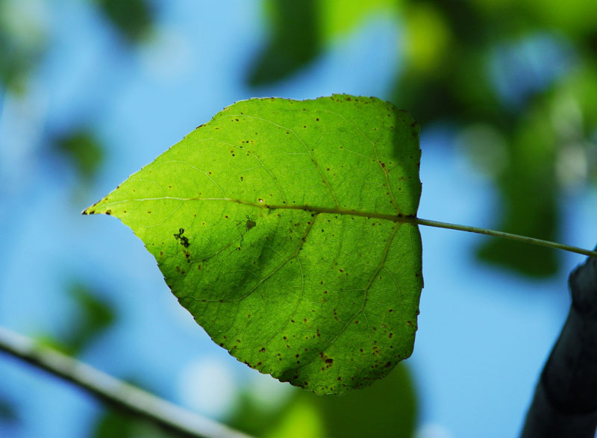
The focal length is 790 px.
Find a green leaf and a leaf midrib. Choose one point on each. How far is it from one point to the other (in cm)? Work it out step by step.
Green leaf: pixel (289, 235), depth: about 15.8 cm
Leaf midrib: pixel (280, 207), depth: about 15.8 cm
Offset across the image: about 0.6 cm
Depth offset = 15.8 - 15.8 = 0.0 cm
Total distance = sqrt(offset across the image^2 + depth offset^2) = sqrt(0.6^2 + 0.0^2) = 0.6 cm
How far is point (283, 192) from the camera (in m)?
0.159
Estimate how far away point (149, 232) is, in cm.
14.9
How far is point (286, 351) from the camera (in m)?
0.159
